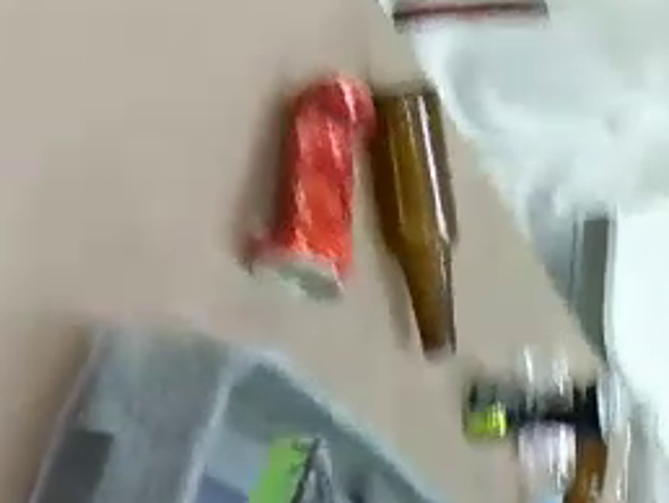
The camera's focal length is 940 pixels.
(1) What margin of depth does the spot at pixel x=426, y=330 have over the spot at pixel x=219, y=317, in centimeters? Just the number.
Solution: 18.4
(2) I want the one farther from the camera, the spot at pixel x=538, y=416 or the spot at pixel x=382, y=460.
Solution: spot at pixel x=538, y=416
(3) From where the camera is, is the spot at pixel x=361, y=387 the more distant one compared to the spot at pixel x=665, y=156?
Solution: nope
(4) Find the depth of the spot at pixel x=175, y=27. I need it in centimeters. Just the number.
Solution: 48.0
(5) Work out how far the spot at pixel x=361, y=387 is from the spot at pixel x=175, y=27. I need it in centimeters. Just the number.
Solution: 28.0
(6) Using depth, how far is the spot at pixel x=219, y=317 from the spot at pixel x=426, y=330, in centimeters? Just the number.
Solution: 22.6
